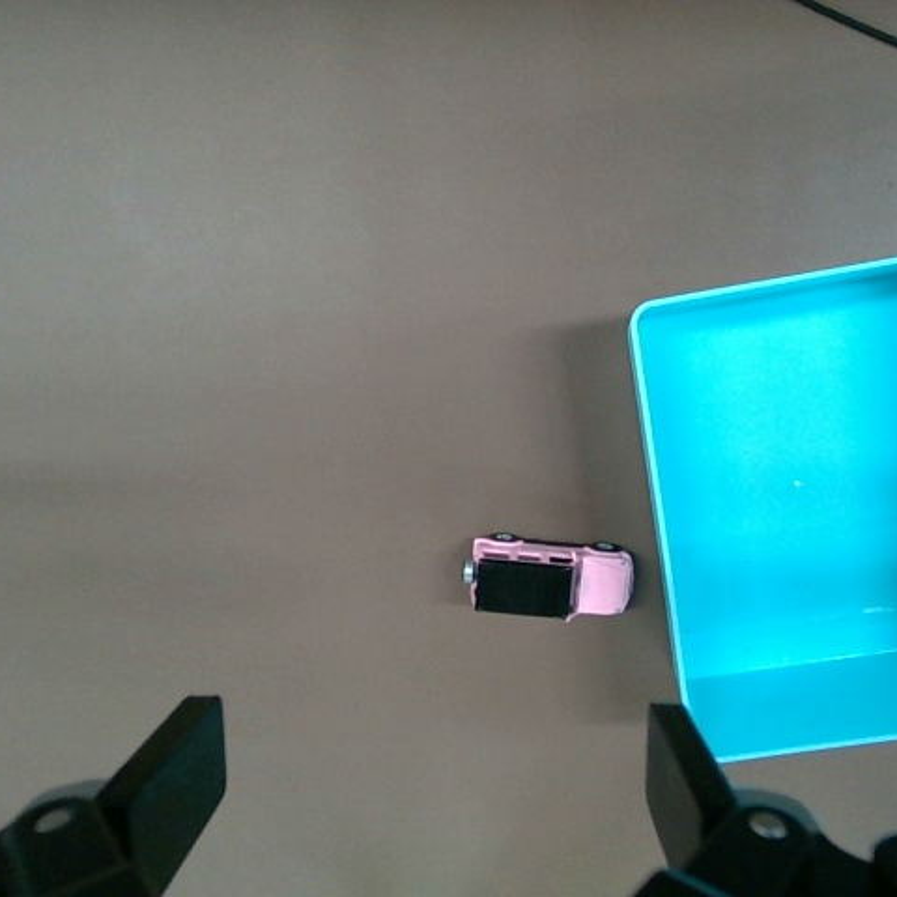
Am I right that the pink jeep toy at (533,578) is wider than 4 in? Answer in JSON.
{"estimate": false}
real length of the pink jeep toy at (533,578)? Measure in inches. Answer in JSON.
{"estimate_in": 5.1}
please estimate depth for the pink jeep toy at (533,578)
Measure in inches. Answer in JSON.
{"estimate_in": 21.0}
